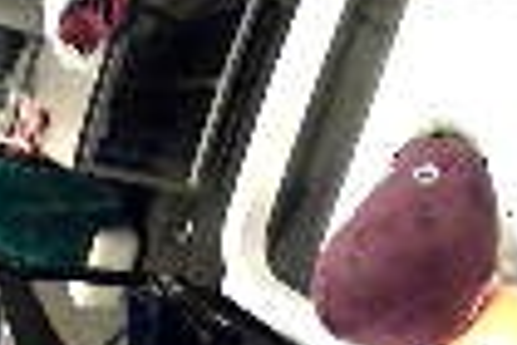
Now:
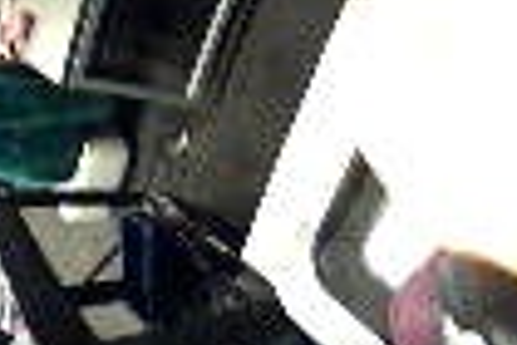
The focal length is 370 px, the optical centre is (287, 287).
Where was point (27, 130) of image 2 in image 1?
[42, 214]
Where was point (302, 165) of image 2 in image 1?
[250, 170]
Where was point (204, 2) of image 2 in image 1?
[201, 98]
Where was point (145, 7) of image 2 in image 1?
[149, 107]
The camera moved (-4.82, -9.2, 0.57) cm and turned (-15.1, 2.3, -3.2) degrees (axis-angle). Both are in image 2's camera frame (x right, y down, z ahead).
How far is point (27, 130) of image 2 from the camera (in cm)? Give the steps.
Match in image 1: (42, 214)
Lens distortion: too large to triangulate
Depth ~ 134.3 cm
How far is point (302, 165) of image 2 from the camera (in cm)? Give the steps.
Match in image 1: (250, 170)
Lens distortion: small
With the camera's turn undone = (250, 170) rotated by (15.1, -2.3, 3.2) degrees = (239, 46)
Disparity in y = 46 - 165 = -119 px
Pixels from centre = 46 - 287 = -241 px
Depth = (focal length * move down - pixels from centre * move ahead) / disparity = (370 * (-9.2) - (-241) * 0.57) / (-119) = (-3404 - (-137.37)) / (-119) = -3266.63 / (-119) = 27.5 cm
